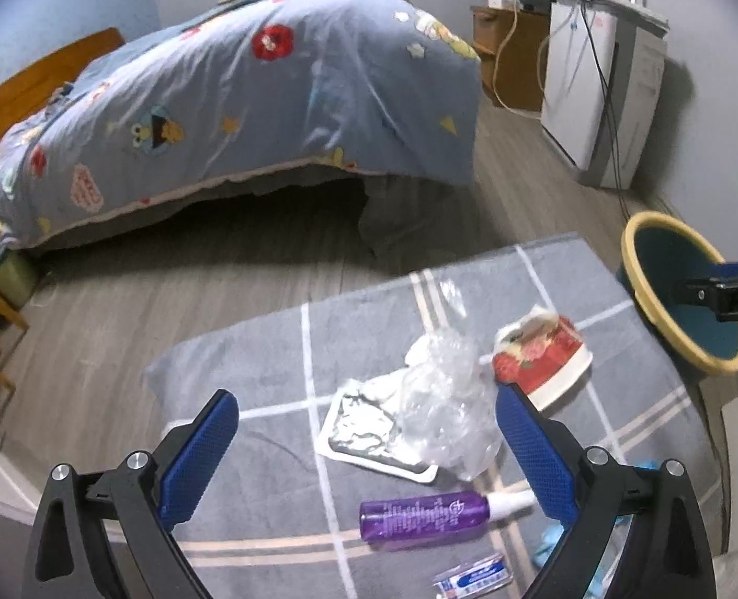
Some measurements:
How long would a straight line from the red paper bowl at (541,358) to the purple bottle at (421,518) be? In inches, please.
Measured point to point, the red paper bowl at (541,358) and the purple bottle at (421,518) are 6.3 in apart.
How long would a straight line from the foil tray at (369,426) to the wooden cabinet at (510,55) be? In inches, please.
Measured point to point, the foil tray at (369,426) and the wooden cabinet at (510,55) are 58.6 in apart.
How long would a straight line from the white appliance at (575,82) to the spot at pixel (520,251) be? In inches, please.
Measured point to point, the white appliance at (575,82) and the spot at pixel (520,251) are 32.3 in apart.
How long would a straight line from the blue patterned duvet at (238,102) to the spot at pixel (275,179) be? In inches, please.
Measured point to point, the blue patterned duvet at (238,102) and the spot at pixel (275,179) are 7.3 in apart.
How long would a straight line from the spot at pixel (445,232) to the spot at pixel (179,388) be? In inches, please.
Measured point to point, the spot at pixel (445,232) and the spot at pixel (179,388) are 24.0 in apart.
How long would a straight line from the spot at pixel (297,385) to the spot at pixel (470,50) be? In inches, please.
Measured point to point, the spot at pixel (297,385) and the spot at pixel (470,50) are 21.8 in apart.
